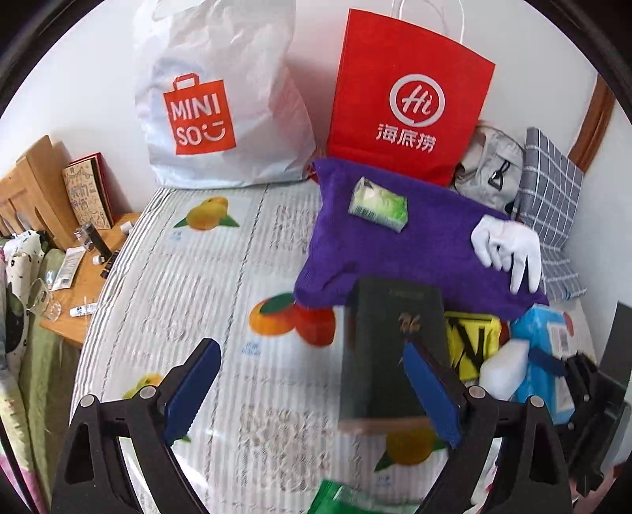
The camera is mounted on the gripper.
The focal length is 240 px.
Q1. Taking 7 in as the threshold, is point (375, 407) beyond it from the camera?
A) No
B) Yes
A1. A)

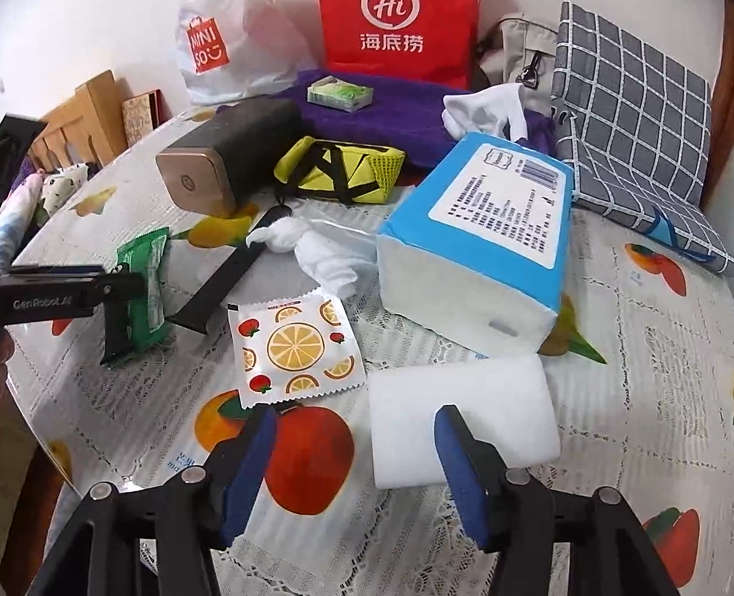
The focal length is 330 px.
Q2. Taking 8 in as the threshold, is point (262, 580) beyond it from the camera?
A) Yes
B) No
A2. B)

